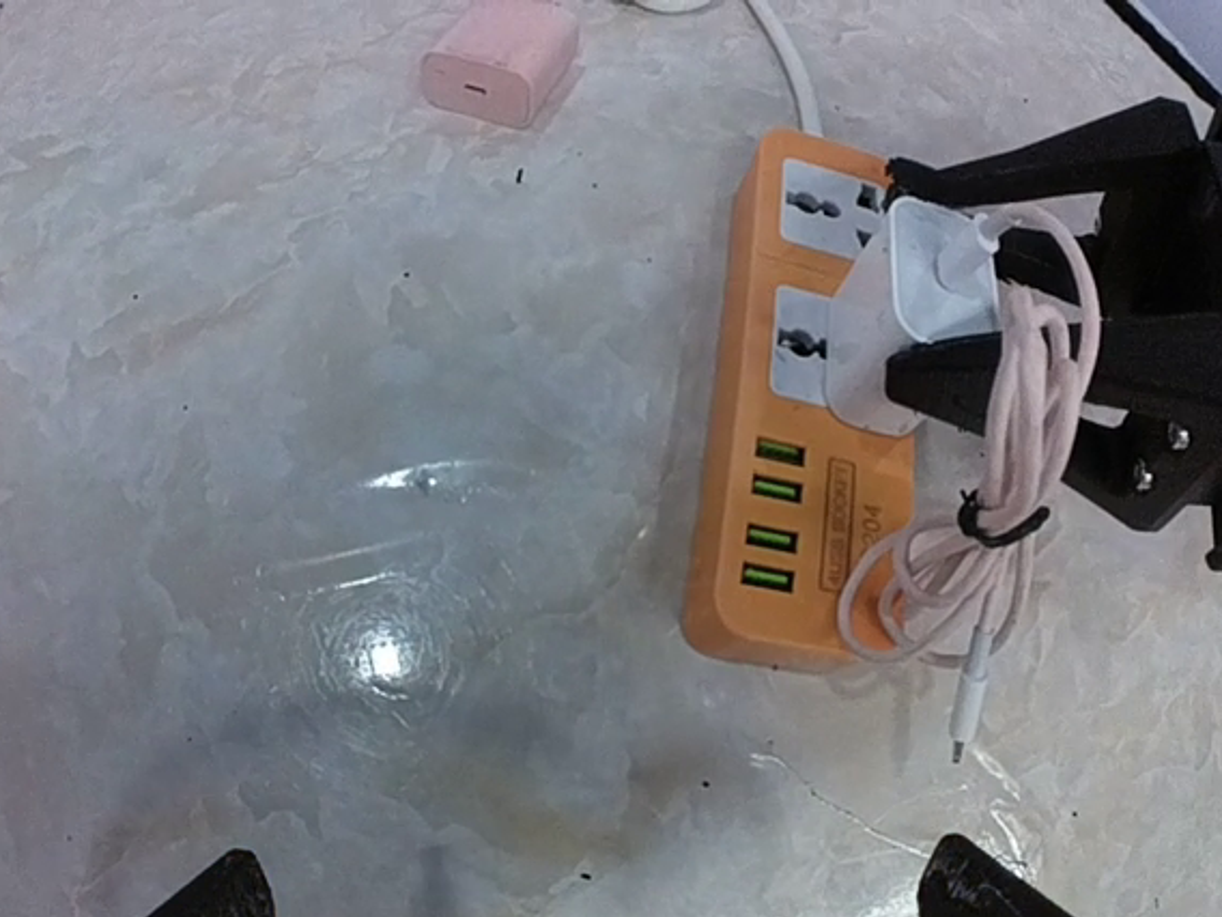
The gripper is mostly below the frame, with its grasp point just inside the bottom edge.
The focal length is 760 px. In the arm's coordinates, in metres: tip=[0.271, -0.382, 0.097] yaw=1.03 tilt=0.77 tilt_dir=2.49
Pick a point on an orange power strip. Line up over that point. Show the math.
Orange power strip: at (805, 489)
Where the gripper would land: (556, 831)
Offset right in the image ≈ 0.058 m
Offset up in the image ≈ 0.078 m
Image right, in the arm's axes = (cos(yaw), sin(yaw)) = (cos(1.03), sin(1.03)) = (0.515, 0.857)
Image up, in the arm's axes = (-sin(yaw), cos(yaw)) = (-0.857, 0.515)
Move = offset right * image right + offset up * image up = 0.058 * (0.515, 0.857) + 0.078 * (-0.857, 0.515) = (-0.037, 0.090) m
New position = tip + move = (0.271, -0.382) + (-0.037, 0.090) = (0.234, -0.292) m
Length of the move = sqrt((-0.037)^2 + 0.090^2) = 0.097 m
Lined up before the move (within 0.02 m)? 0.097 >= 0.02, so no
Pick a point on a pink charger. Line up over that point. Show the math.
Pink charger: at (508, 52)
Where the gripper would land: (556, 831)
Offset right in the image ≈ -0.016 m
Offset up in the image ≈ 0.231 m
Image right, in the arm's axes = (cos(yaw), sin(yaw)) = (cos(1.03), sin(1.03)) = (0.515, 0.857)
Image up, in the arm's axes = (-sin(yaw), cos(yaw)) = (-0.857, 0.515)
Move = offset right * image right + offset up * image up = -0.016 * (0.515, 0.857) + 0.231 * (-0.857, 0.515) = (-0.206, 0.105) m
New position = tip + move = (0.271, -0.382) + (-0.206, 0.105) = (0.065, -0.277) m
Length of the move = sqrt((-0.206)^2 + 0.105^2) = 0.231 m
Lined up before the move (within 0.02 m)? 0.231 >= 0.02, so no
